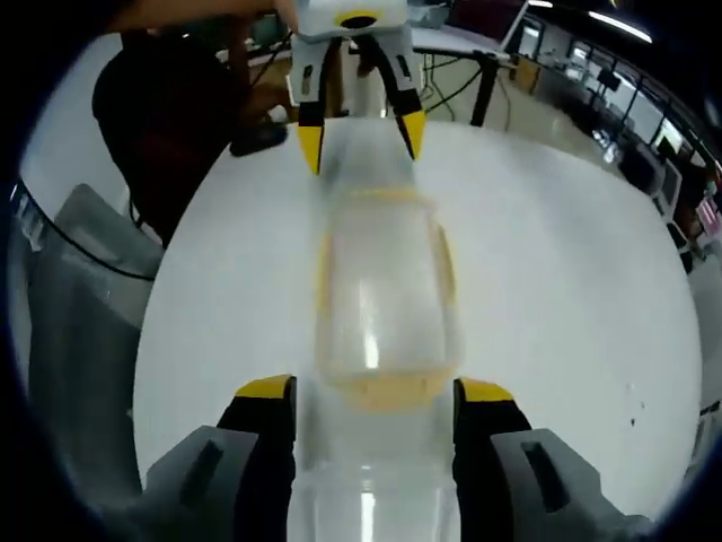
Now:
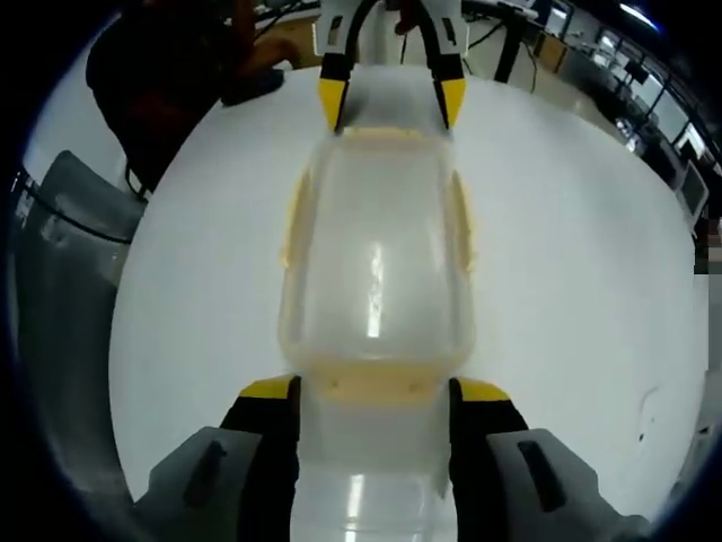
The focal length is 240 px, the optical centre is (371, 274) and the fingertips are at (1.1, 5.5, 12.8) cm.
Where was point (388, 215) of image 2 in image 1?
[388, 258]
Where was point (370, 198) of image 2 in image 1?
[373, 245]
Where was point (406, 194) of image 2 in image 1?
[401, 242]
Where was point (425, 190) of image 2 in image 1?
[417, 237]
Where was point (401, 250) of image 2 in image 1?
[400, 284]
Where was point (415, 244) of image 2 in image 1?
[411, 279]
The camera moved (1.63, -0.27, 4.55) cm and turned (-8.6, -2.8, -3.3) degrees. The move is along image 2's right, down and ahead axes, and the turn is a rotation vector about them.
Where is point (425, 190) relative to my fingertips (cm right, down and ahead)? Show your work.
In image 1: (417, 237)
Lens distortion: too large to triangulate
Depth ≈ 16.1 cm
Right of the camera ≈ 3.9 cm
Down from the camera ≈ -6.0 cm
From the fingertips = (right, down, depth) - fingertips = (3.9, -6.0, 16.1) - (1.1, 5.5, 12.8) = (2.8, -11.5, 3.3) cm
Between the fingers? no
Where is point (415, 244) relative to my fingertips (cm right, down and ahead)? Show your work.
In image 1: (411, 279)
Lens distortion: small
With the camera's turn undone = (411, 279) rotated by (8.6, 2.8, 3.3) degrees = (424, 245)
Shift in x = 424 - 415 = 9 px, too small to triangulate
Depth ≈ 14.6 cm
Right of the camera = (x - centre x) · depth / focal length = (415 - 371) · 14.6 / 240 = 2.7 cm
Down from the camera = (y - centre y) · depth / focal length = (244 - 274) · 14.6 / 240 = -1.8 cm
From the fingertips = (right, down, depth) - fingertips = (2.7, -1.8, 14.6) - (1.1, 5.5, 12.8) = (1.6, -7.3, 1.8) cm
Between the fingers? no
